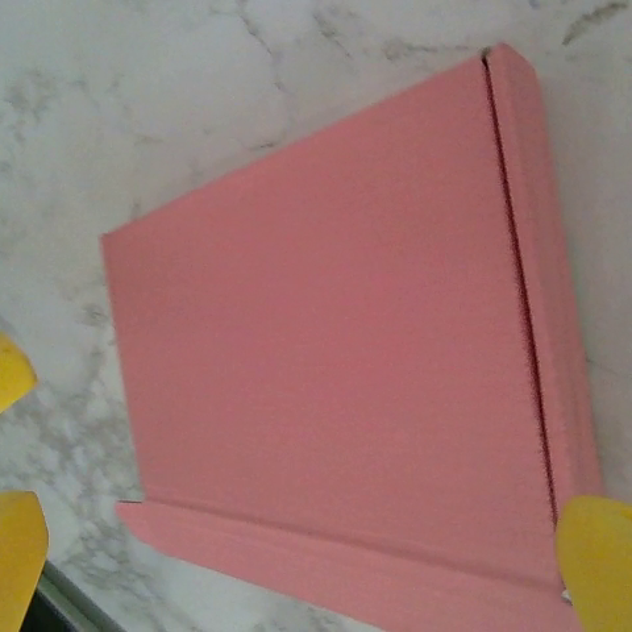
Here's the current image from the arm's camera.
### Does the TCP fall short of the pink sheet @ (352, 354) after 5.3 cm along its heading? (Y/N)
Y

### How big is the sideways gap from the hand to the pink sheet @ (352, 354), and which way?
I'd say 1.5 cm to the right.

